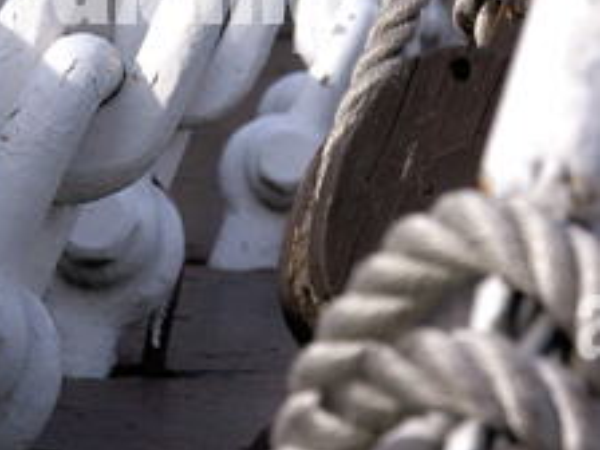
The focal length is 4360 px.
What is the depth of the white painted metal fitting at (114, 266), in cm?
666.8
